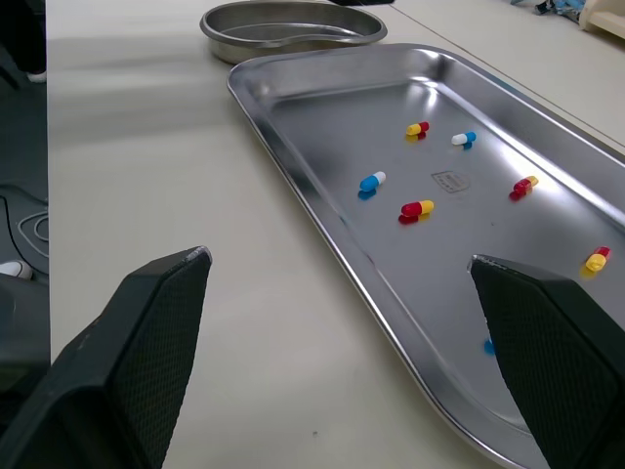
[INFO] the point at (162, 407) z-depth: 6.8 cm.
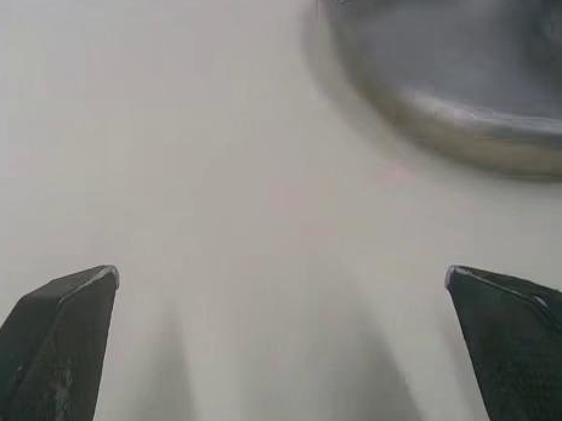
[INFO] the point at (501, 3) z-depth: 23.4 cm.
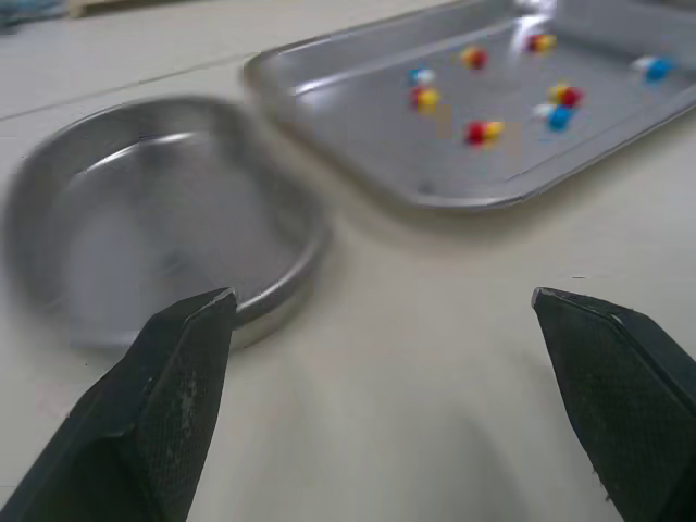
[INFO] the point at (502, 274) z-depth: 16.3 cm.
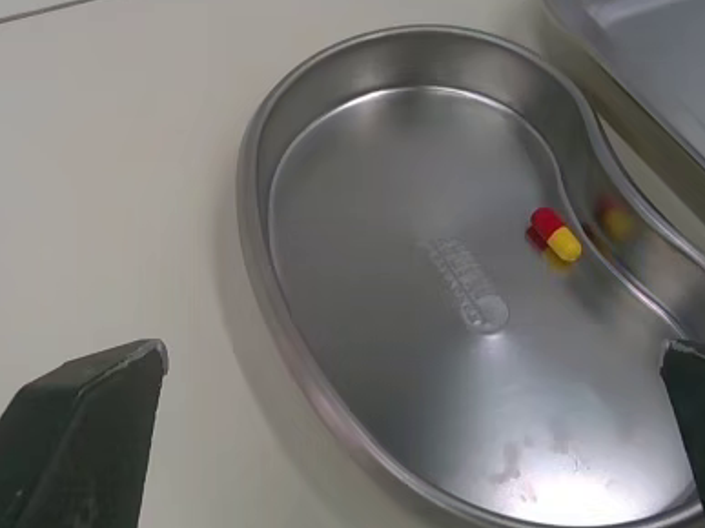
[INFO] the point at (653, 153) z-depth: 23.6 cm.
